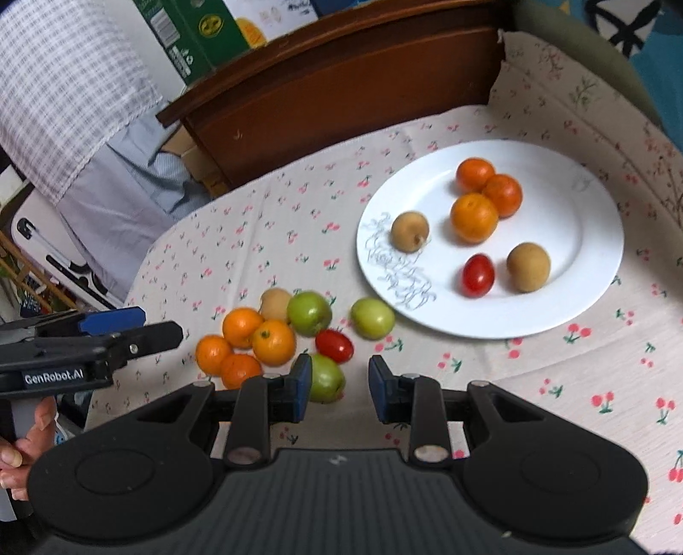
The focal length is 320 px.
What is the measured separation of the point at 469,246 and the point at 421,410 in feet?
0.540

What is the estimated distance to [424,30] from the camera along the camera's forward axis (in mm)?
260

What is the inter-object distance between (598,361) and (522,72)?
0.295m

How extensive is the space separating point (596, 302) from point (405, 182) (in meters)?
0.189

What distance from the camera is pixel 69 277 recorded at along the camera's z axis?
2.185 ft

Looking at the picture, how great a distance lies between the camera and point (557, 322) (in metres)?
0.141

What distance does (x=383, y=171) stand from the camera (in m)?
0.315

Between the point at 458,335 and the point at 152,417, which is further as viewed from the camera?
the point at 458,335

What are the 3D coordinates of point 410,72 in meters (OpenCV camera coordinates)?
(0.087, -0.257, 0.308)

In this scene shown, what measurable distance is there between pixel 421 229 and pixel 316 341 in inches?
4.11

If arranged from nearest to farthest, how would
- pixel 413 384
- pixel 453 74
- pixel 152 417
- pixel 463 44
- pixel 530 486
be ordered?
pixel 530 486, pixel 152 417, pixel 413 384, pixel 463 44, pixel 453 74

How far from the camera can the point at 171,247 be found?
1.375 ft

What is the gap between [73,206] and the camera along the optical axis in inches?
20.11

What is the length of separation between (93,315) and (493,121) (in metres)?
0.439

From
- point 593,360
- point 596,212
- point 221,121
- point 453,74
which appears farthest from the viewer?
point 221,121

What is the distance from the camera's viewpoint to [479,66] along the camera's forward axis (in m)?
0.284

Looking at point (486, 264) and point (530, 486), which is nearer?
point (530, 486)

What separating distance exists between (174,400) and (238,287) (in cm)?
22.2

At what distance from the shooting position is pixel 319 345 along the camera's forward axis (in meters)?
0.201

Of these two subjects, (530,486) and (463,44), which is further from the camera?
(463,44)

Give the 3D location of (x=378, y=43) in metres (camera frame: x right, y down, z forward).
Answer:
(0.048, -0.281, 0.282)

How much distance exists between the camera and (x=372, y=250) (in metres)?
0.232

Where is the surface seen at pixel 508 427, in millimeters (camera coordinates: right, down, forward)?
(40, 32, 61)
